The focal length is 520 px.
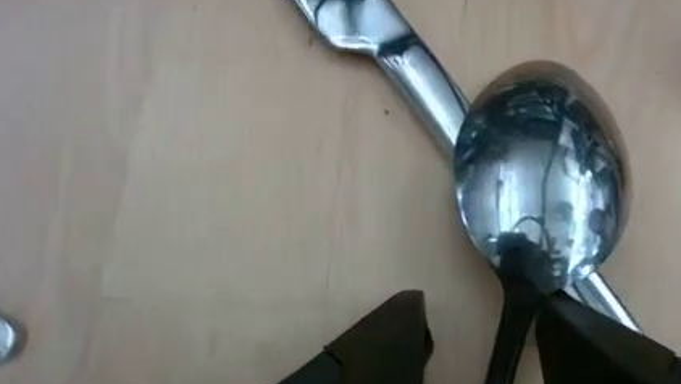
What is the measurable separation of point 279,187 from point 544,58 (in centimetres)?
6.4

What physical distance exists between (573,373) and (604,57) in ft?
0.24

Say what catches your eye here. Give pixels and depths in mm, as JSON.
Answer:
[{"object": "spoon", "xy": [539, 194], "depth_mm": 91}, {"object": "knife", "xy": [363, 25], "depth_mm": 113}]

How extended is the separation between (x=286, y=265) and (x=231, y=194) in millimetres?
18

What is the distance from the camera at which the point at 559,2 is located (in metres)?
0.12

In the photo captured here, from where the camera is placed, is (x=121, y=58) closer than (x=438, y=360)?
No

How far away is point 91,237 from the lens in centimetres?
10.6

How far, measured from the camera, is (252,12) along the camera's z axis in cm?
12.0

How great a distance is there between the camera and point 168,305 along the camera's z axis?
3.96 inches

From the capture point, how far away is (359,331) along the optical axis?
0.269 ft

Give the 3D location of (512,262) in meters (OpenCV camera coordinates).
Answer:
(0.031, 0.013, 0.091)

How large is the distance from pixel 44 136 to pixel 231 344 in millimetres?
57

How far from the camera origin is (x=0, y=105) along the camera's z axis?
11.6 cm

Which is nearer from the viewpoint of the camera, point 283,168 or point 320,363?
point 320,363

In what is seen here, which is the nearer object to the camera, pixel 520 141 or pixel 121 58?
pixel 520 141

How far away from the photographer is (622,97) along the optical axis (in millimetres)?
108

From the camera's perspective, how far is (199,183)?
108 millimetres

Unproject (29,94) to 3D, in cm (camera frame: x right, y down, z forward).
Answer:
(-6.2, -1.9, 11.7)
